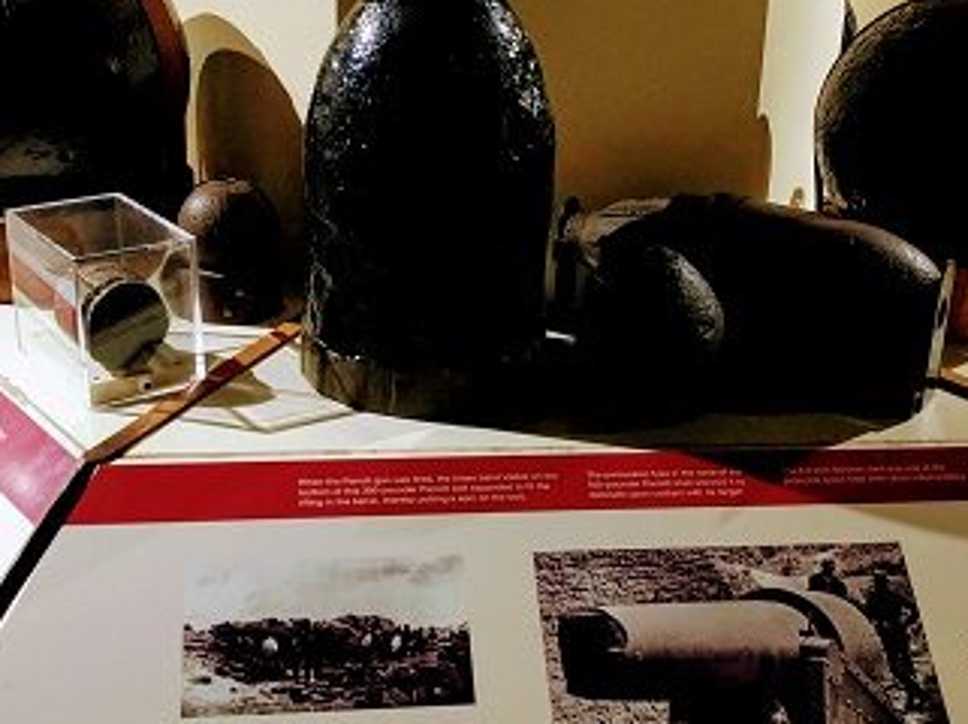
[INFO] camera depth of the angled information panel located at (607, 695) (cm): 169
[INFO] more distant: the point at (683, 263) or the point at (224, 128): point at (224, 128)
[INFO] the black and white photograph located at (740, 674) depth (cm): 171
